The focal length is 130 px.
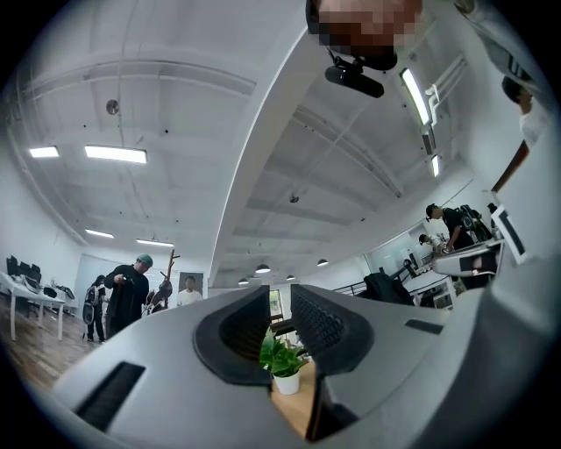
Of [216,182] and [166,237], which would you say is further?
[166,237]

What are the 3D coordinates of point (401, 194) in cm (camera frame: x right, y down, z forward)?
(489.3, -116.2, 415.2)

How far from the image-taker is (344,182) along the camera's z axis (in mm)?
3363

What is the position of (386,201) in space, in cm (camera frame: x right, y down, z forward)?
(434.7, -89.7, 455.0)

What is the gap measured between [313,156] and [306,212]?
2.003 meters

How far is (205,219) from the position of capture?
12.086 ft

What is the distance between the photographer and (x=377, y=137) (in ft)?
6.961

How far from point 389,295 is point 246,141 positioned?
6.263 ft

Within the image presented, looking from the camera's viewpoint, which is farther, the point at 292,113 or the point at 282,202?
the point at 282,202

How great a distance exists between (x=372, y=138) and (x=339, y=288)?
6.636m

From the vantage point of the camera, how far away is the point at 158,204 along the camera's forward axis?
108.80 inches

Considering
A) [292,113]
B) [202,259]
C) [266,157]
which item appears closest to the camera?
[292,113]

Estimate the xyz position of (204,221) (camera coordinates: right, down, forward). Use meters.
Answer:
(-2.308, -0.051, 3.736)

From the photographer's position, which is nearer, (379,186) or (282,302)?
(379,186)

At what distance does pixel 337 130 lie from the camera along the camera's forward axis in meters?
1.950

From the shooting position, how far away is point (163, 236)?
3928mm

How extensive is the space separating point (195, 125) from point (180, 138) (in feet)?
1.241

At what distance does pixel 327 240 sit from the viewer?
6567 millimetres

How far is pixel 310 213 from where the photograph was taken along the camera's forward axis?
4321mm

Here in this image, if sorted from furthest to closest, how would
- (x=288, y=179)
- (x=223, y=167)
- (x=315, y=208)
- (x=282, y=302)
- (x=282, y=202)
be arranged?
(x=282, y=302)
(x=315, y=208)
(x=282, y=202)
(x=288, y=179)
(x=223, y=167)

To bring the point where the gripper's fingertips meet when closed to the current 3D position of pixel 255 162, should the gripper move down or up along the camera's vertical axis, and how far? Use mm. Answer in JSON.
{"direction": "up", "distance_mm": 528}

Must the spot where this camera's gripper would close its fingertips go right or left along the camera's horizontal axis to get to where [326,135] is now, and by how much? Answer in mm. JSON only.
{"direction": "right", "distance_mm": 814}

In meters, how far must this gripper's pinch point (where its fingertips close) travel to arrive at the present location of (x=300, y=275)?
8.413

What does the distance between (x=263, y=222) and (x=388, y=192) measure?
4.718 m

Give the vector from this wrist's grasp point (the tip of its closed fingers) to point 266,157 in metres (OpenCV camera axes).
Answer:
(-0.110, -0.561, 0.847)

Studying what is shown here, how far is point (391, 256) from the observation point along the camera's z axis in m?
5.418

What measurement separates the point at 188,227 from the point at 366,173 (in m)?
5.614
